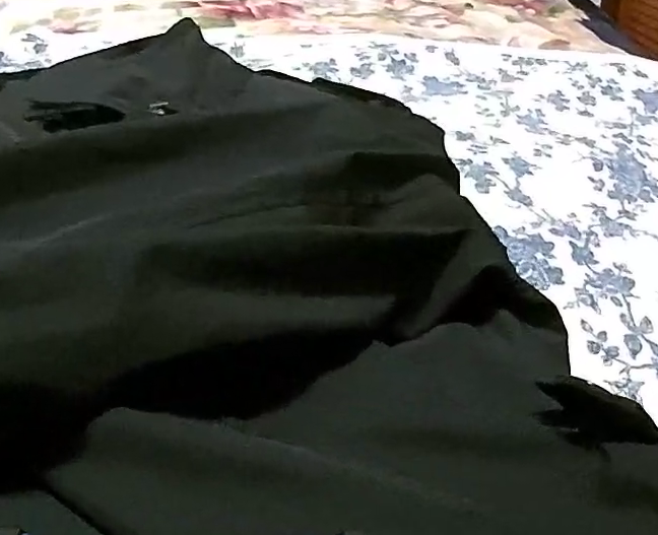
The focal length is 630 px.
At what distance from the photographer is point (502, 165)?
1.208 ft

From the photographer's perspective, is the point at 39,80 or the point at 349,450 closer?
the point at 349,450

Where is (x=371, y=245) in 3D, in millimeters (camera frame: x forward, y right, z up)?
(226, 15, 8)

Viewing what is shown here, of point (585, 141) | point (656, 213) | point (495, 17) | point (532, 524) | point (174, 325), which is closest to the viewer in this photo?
point (532, 524)

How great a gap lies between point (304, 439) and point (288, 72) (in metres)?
0.386

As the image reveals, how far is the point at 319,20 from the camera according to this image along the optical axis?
79.4 centimetres

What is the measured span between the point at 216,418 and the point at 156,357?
2.6 centimetres

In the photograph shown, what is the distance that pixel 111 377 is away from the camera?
0.525 ft

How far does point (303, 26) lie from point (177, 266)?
24.73 inches

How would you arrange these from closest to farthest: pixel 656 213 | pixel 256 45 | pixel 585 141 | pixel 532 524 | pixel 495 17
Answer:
pixel 532 524 → pixel 656 213 → pixel 585 141 → pixel 256 45 → pixel 495 17

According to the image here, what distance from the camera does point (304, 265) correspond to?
211 mm

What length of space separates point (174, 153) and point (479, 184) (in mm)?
164

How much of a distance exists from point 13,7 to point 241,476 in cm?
95.5

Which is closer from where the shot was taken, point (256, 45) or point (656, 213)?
point (656, 213)

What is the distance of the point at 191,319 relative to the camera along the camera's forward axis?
17.9 cm

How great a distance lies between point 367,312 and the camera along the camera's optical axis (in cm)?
21.2

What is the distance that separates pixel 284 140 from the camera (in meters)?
0.304

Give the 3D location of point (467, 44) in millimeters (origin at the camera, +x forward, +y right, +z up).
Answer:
(625, 154, 237)

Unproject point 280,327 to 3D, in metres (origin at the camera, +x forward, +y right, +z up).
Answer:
(0.190, -0.015, -0.018)

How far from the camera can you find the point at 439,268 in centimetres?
23.8

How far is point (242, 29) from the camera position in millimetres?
683

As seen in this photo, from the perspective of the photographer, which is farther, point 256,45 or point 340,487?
point 256,45

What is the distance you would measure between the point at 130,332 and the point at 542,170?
291 millimetres
